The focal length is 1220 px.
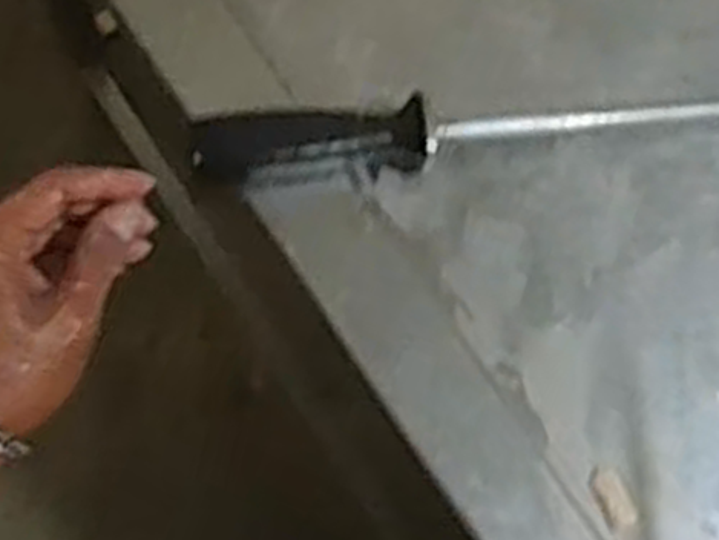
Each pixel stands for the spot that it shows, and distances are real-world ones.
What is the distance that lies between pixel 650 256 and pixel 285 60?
0.704 feet

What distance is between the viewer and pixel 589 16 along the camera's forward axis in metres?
0.651

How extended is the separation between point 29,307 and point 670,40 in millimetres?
365

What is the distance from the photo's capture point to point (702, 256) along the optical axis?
623mm

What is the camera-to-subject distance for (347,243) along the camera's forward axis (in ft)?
1.966

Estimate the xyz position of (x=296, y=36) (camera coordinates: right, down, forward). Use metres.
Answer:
(-0.033, -0.124, 0.643)

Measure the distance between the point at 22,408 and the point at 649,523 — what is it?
0.979ft

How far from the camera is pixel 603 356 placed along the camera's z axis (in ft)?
1.998

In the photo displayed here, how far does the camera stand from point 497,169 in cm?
63.0

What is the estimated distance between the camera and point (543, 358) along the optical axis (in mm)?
606

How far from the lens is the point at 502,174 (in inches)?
24.77

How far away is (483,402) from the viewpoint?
577mm

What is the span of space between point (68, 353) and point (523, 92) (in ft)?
0.923

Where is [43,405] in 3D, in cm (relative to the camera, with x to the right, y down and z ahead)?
(-12.6, 5.4, 48.8)

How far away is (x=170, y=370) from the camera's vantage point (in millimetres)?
1354

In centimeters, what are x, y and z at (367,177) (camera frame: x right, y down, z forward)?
(0.4, -4.8, 62.6)

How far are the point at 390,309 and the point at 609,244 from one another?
121 mm
